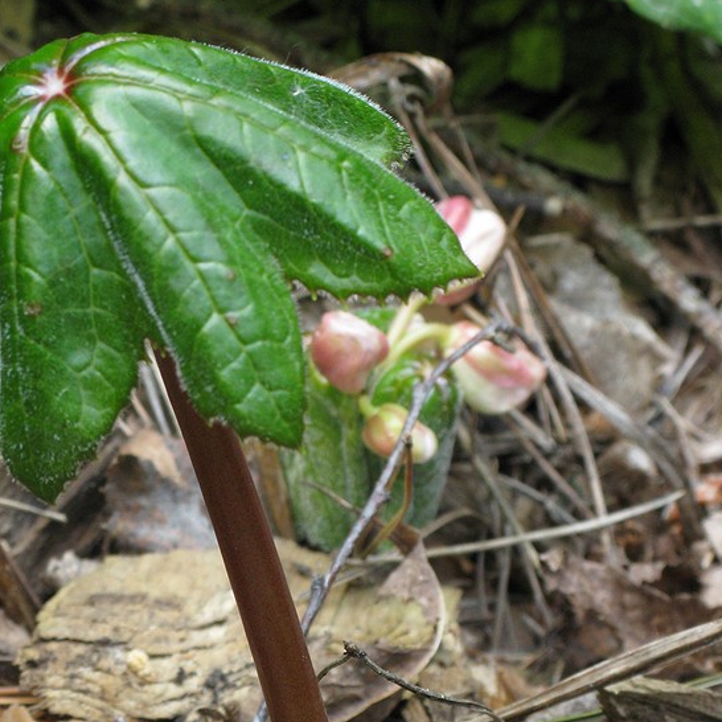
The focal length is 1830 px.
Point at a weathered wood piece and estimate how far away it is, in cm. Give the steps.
Pixel: (205, 647)
Endpoints: (19, 659), (435, 627)
Span in the image = sqrt((435 - 19)^2 + (659 - 627)^2) = 417 px
Physical span: about 9.5 cm
Distance from the camera = focal length * physical span / span in the image = 1830 * 9.5 / 417 = 41.7 cm
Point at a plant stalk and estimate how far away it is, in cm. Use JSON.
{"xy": [288, 701], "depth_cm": 31.4}
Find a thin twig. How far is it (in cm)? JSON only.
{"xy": [381, 493], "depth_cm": 40.0}
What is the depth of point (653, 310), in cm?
55.2
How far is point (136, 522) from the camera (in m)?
0.449
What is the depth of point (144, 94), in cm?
27.2
